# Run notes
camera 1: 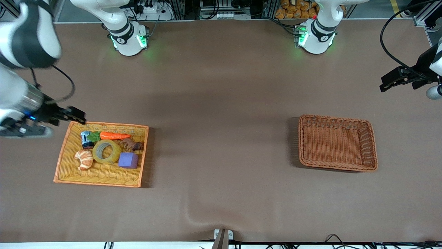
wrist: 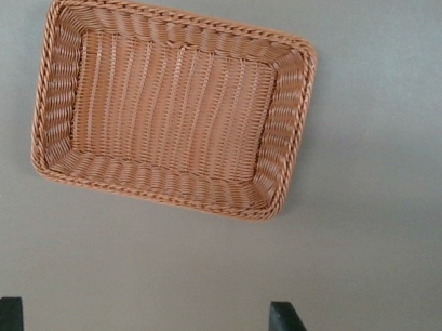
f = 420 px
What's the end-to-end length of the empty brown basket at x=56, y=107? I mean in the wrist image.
0.346 meters

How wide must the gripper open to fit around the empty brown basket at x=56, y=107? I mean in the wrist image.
0.243 meters

